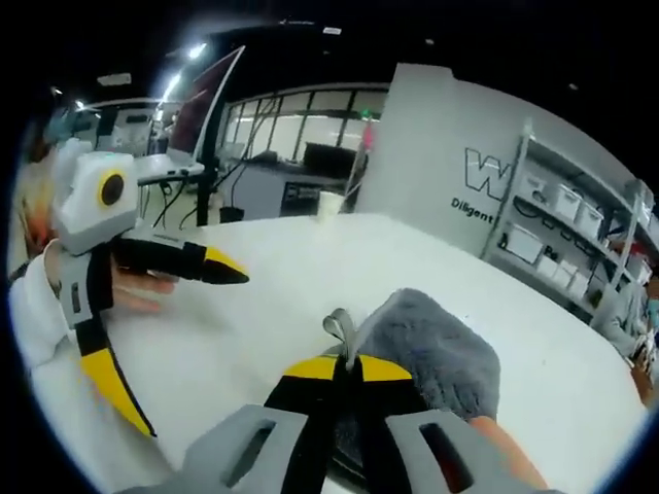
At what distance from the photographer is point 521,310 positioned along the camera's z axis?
1.429 ft

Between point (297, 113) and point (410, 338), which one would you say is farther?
point (297, 113)

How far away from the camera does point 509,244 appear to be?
5.501 ft

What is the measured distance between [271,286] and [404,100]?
114.77 inches

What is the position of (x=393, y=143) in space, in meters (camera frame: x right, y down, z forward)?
(0.647, -1.416, 2.405)

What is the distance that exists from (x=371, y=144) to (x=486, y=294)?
95.11 inches

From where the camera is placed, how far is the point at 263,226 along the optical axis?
490mm

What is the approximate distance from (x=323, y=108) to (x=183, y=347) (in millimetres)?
4477

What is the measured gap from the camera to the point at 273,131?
433.5 cm

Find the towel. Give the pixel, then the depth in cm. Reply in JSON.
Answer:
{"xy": [437, 350], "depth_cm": 16.9}

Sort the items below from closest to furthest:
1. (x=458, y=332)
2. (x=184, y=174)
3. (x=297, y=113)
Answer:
(x=458, y=332)
(x=184, y=174)
(x=297, y=113)

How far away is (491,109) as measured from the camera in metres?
1.682

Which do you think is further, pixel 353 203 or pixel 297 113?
pixel 297 113

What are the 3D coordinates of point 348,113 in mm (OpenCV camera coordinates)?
(115, -2556, 3279)

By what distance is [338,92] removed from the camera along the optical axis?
3.248m

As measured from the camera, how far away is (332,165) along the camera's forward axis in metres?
3.396

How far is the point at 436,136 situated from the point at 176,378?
281.5 centimetres

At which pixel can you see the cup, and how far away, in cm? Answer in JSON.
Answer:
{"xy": [330, 204], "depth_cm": 60.8}

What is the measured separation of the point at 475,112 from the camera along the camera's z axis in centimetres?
182.0

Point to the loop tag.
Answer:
(341,323)
